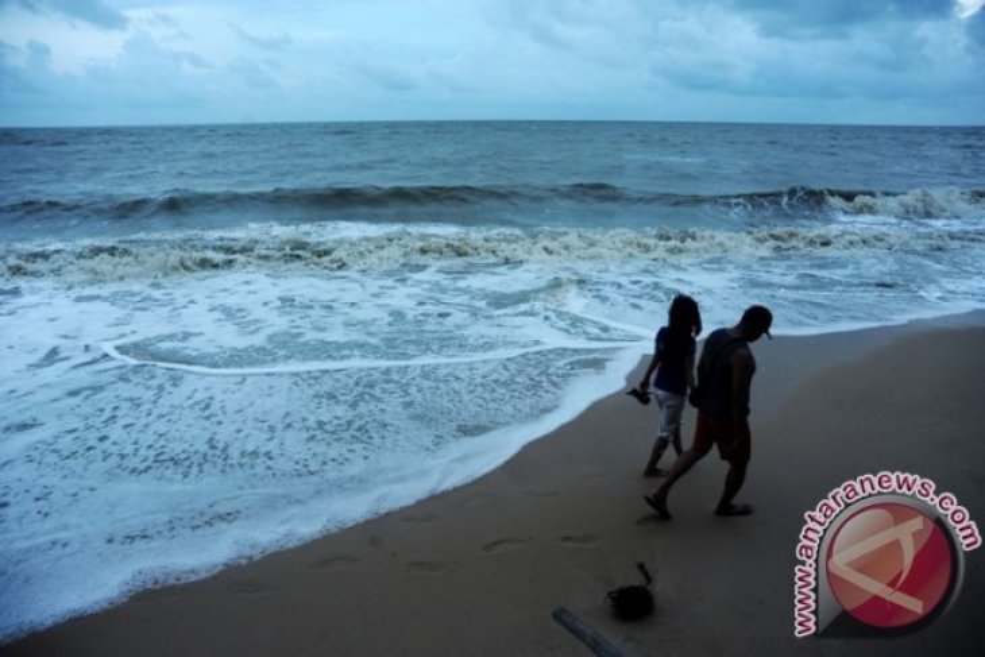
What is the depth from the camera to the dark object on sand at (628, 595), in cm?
328.5
